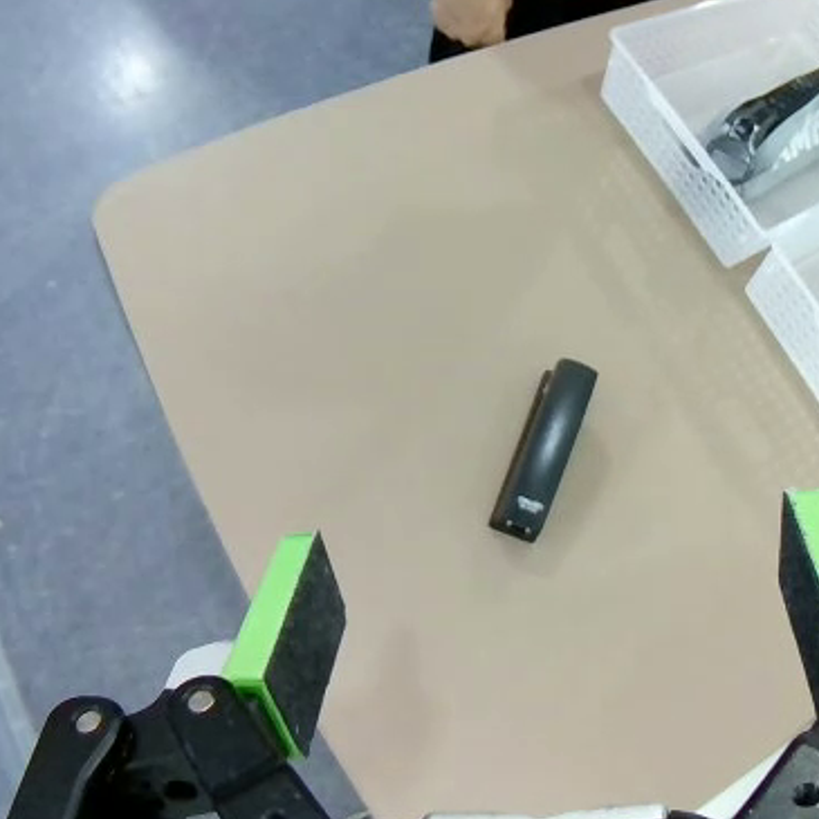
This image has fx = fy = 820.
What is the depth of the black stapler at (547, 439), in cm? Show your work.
Real size ≈ 11.8 cm
Edges: (512, 534), (576, 362)
Apparent size = √((576 - 512)² + (534 - 362)²) = 184 px
Depth = focal length · real size / apparent size = 820 · 11.8 / 184 = 52.6 cm
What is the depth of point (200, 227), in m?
0.577
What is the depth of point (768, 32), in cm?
74.9
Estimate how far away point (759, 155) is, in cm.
61.4
